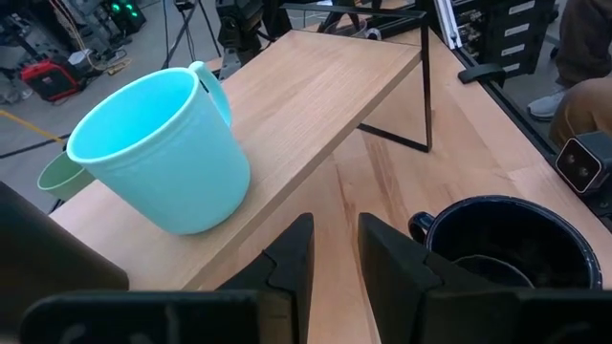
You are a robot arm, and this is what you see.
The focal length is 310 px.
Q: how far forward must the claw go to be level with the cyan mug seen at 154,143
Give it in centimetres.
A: Roughly 5.8 centimetres ahead of the tips.
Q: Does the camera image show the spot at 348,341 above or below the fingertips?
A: In the camera image, the spot at 348,341 is below the fingertips.
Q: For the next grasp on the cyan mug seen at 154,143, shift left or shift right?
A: My answer: left.
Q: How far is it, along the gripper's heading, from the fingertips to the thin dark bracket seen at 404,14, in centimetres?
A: It's 21.7 centimetres.
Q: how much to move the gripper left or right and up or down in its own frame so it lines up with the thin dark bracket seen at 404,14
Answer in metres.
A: It's 0.077 metres right and 0.097 metres up.
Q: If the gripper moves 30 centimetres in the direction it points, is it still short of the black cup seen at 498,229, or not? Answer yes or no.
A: No
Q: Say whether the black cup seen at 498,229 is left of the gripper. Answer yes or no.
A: No
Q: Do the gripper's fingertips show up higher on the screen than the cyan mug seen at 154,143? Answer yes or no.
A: No.
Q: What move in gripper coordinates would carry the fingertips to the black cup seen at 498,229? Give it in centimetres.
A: Go 14.9 centimetres right, 7.6 centimetres down and 13.1 centimetres forward.
